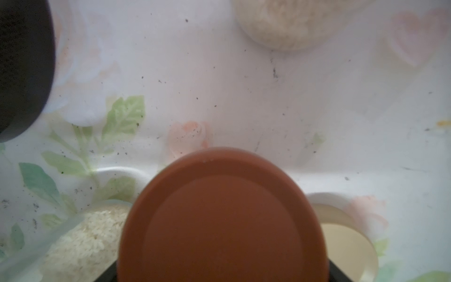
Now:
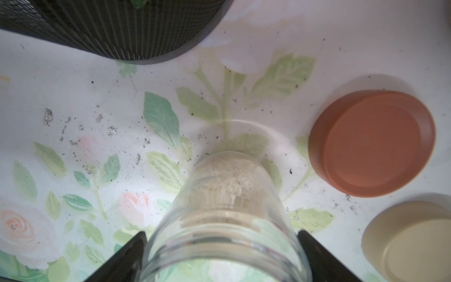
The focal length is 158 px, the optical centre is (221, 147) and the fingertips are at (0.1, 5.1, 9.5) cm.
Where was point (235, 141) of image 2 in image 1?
[107, 188]
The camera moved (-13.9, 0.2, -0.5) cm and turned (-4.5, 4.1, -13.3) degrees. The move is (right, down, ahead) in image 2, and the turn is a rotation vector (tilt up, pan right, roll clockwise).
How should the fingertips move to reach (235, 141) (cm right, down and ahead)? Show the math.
Same point in image 1: (107, 188)
Lens distortion: small
Without the rotation = (107, 188) rotated by (4.5, -4.1, 13.3) degrees = (85, 147)
Parallax in x = 85 - 235 = -150 px
Pixels from centre = 85 - 221 = -136 px
Depth = (focal length * move right - pixels from centre * move ahead) / parallax = (158 * (-13.9) - (-136) * (-0.5)) / (-150) = (-2196.2 - 68) / (-150) = -2264.2 / (-150) = 15.1 cm
Right of the camera = (x - centre x) * depth / focal length = (235 - 221) * 15.1 / 158 = 1.3 cm
Down from the camera = (y - centre y) * depth / focal length = (141 - 147) * 15.1 / 158 = -0.6 cm
Offset = (right, down, depth) - fingertips = (1.3, -0.6, 15.1) - (0.1, 5.1, 9.5) = (1.2, -5.7, 5.6) cm
Between the fingers? no
